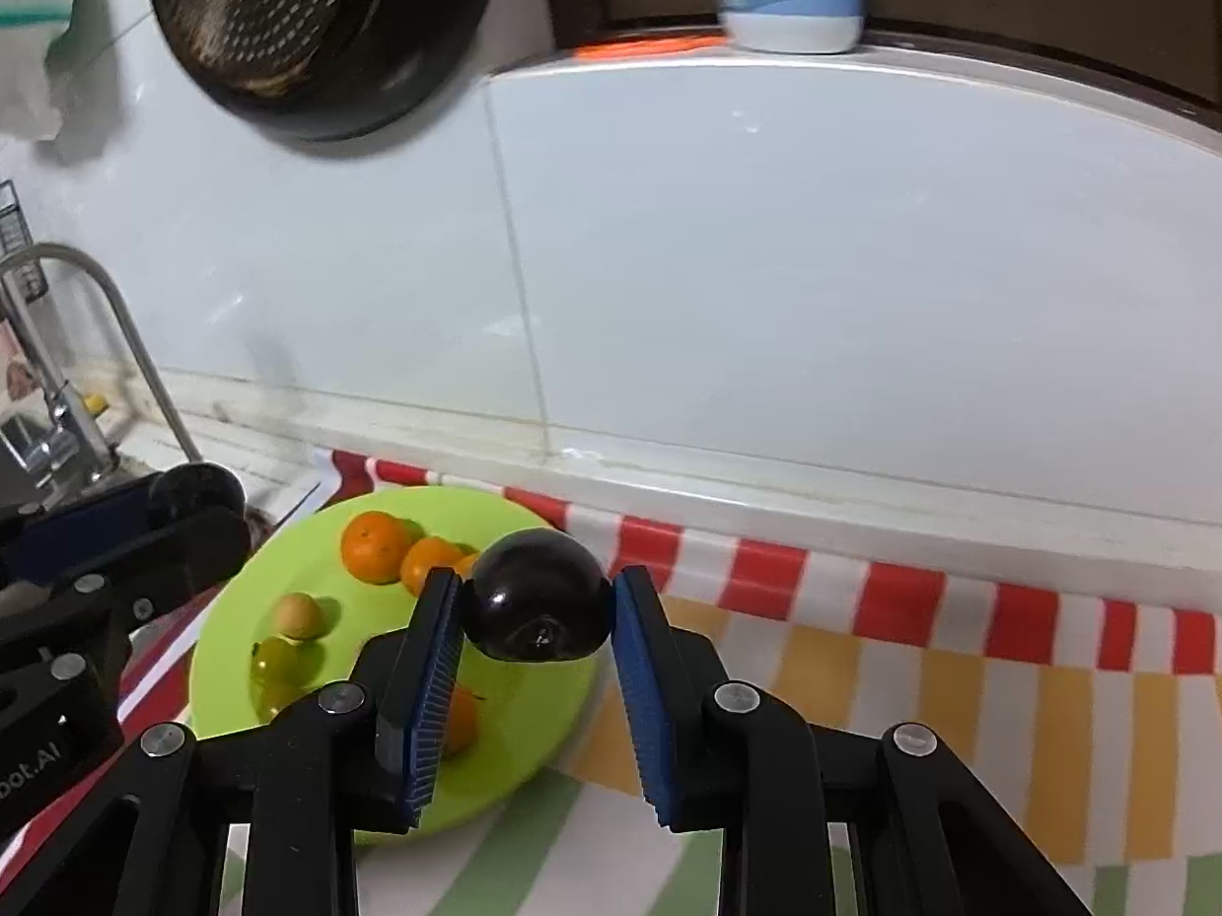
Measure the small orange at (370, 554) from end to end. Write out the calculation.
Real span ≈ 3.9 cm
Edges: (361, 580), (386, 514)
Span in the image = √((386 − 361)² + (580 − 514)²) = 71 px
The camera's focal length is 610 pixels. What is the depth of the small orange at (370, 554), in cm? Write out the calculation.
Depth = focal length × real span / span in the image = 610 × 3.9 / 71 = 33.5 cm
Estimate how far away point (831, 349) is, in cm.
23.7
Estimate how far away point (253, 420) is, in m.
0.451
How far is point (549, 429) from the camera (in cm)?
33.8
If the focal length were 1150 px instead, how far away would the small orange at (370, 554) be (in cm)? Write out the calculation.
Depth = focal length × real span / span in the image = 1150 × 3.9 / 71 = 63.2 cm
